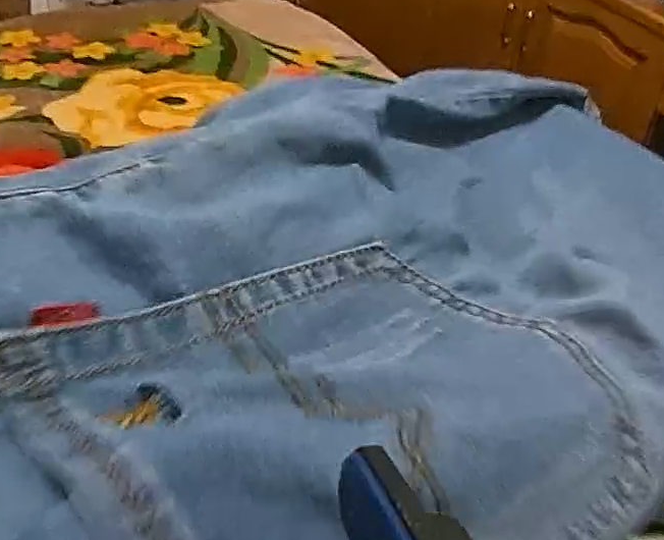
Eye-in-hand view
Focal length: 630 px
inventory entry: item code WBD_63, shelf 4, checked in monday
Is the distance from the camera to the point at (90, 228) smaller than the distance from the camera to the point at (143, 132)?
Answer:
yes
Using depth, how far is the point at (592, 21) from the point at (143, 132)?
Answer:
102.8 centimetres
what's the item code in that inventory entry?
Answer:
WBD_63
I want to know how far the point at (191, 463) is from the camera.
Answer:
12.4 centimetres
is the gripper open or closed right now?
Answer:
can't tell from this view
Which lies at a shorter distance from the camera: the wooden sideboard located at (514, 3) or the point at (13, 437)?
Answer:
the point at (13, 437)
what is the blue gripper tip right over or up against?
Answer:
it's over a light blue denim garment, but it's not clear if it's gripping it.
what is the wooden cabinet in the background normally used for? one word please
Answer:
storage
